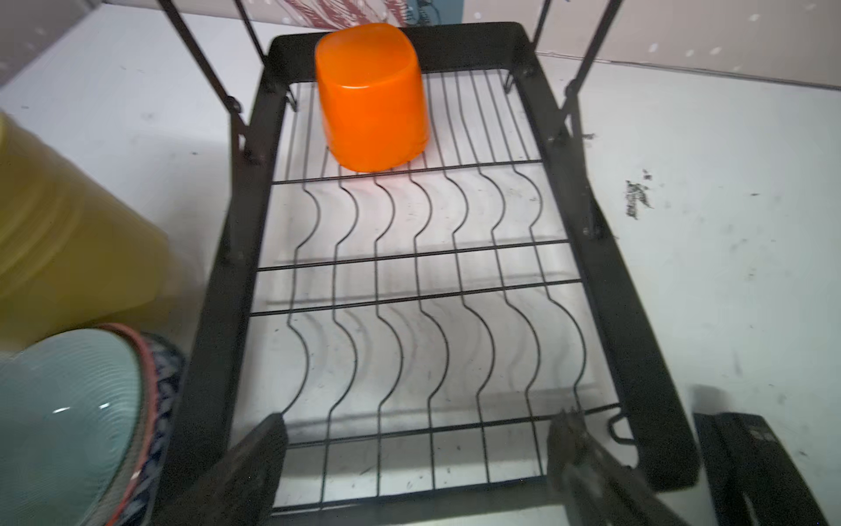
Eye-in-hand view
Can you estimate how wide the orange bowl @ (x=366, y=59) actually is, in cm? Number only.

8.9

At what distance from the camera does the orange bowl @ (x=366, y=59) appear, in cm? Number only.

24.9

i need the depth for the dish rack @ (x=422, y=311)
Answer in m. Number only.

0.244

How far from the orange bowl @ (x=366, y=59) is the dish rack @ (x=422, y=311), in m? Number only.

0.203

